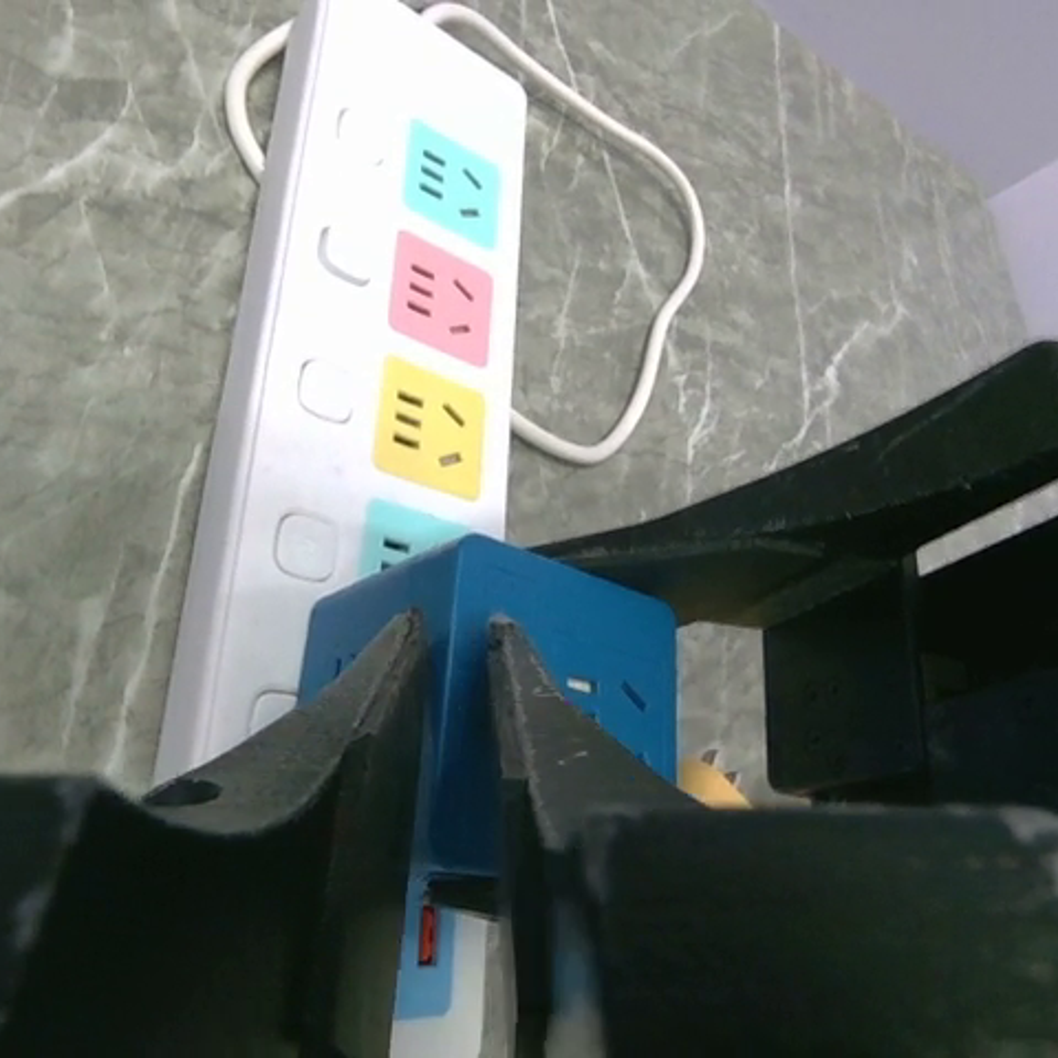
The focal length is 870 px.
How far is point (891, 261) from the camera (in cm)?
57.5
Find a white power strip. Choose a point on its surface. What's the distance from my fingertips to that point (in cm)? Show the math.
Where the fingertips would meet: at (456, 637), depth ≈ 14.9 cm
White power strip: at (358, 452), depth ≈ 21.6 cm
Ahead = object depth - fingertip depth = 21.6 - 14.9 = 6.7 cm
Right of the fingertips ≈ -2.7 cm
Down from the fingertips ≈ -3.8 cm
Total distance = sqrt(ahead^2 + right^2 + down^2) = sqrt(6.7^2 + (-2.7)^2 + (-3.8)^2) = 8.2 cm
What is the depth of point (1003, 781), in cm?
14.1
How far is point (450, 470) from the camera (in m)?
0.23
